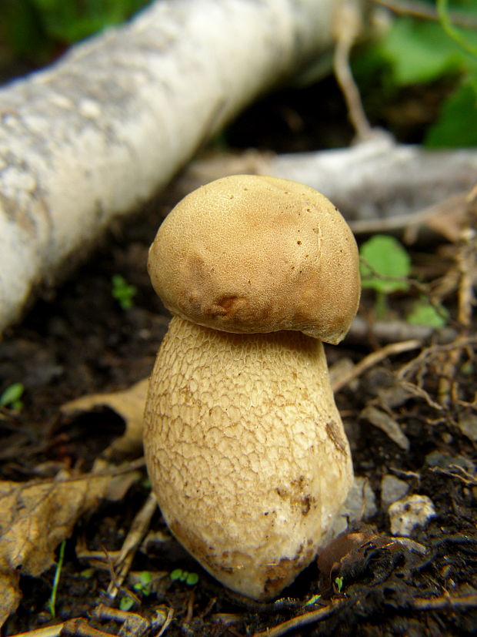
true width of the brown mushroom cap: 4 centimeters
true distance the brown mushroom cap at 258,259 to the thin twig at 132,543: 8 centimeters
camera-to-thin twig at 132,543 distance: 18 centimeters
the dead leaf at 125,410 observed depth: 20 centimeters
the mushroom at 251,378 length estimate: 9 centimeters
